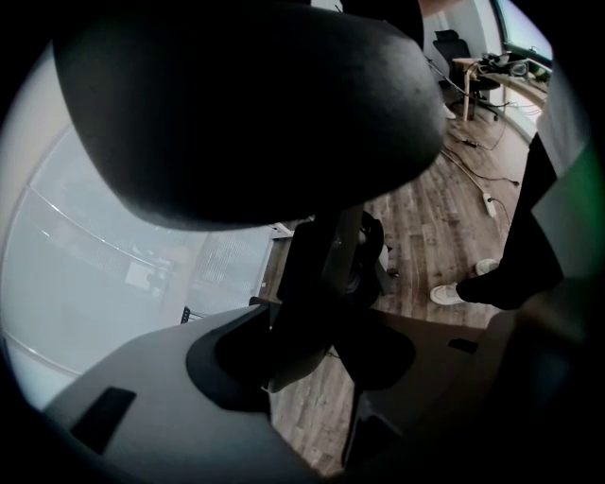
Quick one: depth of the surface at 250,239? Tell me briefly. Depth: 151.8 centimetres.
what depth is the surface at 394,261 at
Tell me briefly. 92.0 centimetres from the camera.
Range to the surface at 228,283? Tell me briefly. I'd say 128.6 centimetres.
